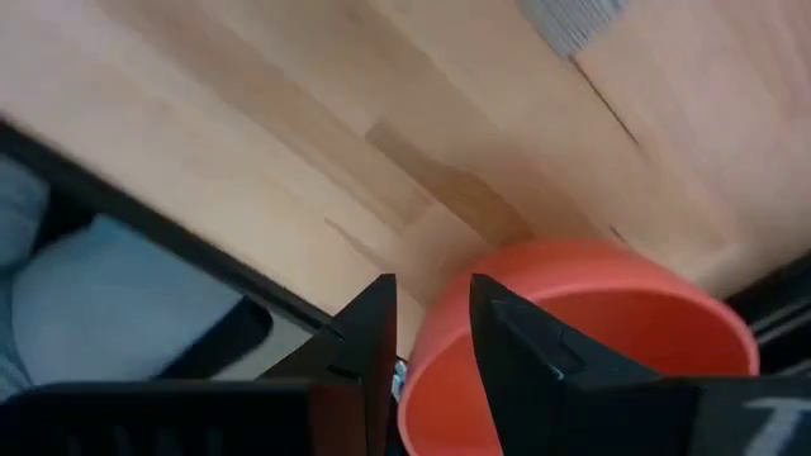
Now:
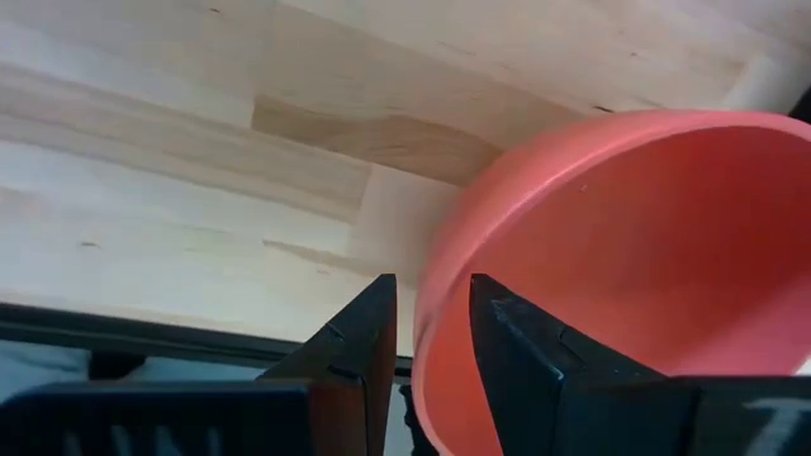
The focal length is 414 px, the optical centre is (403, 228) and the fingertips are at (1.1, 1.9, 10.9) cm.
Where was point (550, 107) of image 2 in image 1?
[580, 215]
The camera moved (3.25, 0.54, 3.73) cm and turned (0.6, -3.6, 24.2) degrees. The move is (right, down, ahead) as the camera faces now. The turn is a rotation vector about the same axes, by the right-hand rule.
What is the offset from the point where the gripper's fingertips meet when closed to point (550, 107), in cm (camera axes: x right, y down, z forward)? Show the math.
Same point in image 1: (580, 215)
Lens distortion: small
Without the rotation = (580, 215) rotated by (-0.6, 3.6, -24.2) degrees = (590, 140)
Shift in x = 590 - 550 = 40 px
Pixels from centre = 590 - 403 = 187 px
Depth = (focal length * move right - pixels from centre * move ahead) / shift = (414 * 3.25 - 187 * 3.73) / 40 = (1345.5 - 697.51) / 40 = 647.99 / 40 = 16.2 cm
Right of the camera = (x - centre x) * depth / focal length = (550 - 403) * 16.2 / 414 = 5.8 cm
Down from the camera = (y - centre y) * depth / focal length = (107 - 228) * 16.2 / 414 = -4.7 cm
Offset = (right, down, depth) - fingertips = (5.8, -4.7, 16.2) - (1.1, 1.9, 10.9) = (4.7, -6.6, 5.3) cm
Is that point where the fingertips would close? no
